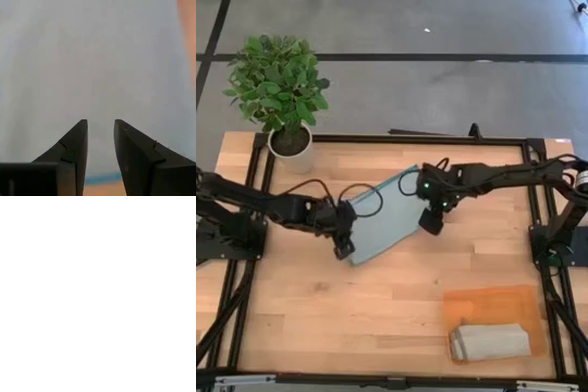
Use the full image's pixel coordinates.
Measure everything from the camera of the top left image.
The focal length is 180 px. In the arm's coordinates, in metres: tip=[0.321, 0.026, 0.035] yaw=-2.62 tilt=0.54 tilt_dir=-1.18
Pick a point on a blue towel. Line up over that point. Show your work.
Blue towel: pixel (86, 76)
Where the gripper would land: (91, 131)
Gap right in the image ≈ -0.003 m
Gap up in the image ≈ 0.048 m
Image right, in the arm's axes = (cos(yaw), sin(yaw)) = (cos(-2.62), sin(-2.62)) = (-0.867, -0.498)
Image up, in the arm's axes = (-sin(yaw), cos(yaw)) = (0.498, -0.867)
Move = gap right × image right + gap up × image up = -0.003 × (-0.867, -0.498) + 0.048 × (0.498, -0.867) = (0.027, -0.040) m
Goal = tip + move = (0.321, 0.026) + (0.027, -0.040) = (0.348, -0.014) m
Distance to move = √(0.027² + (-0.040)²) = 0.048 m
Already lined up (within 0.02 m)? 0.048 ≥ 0.02, so no
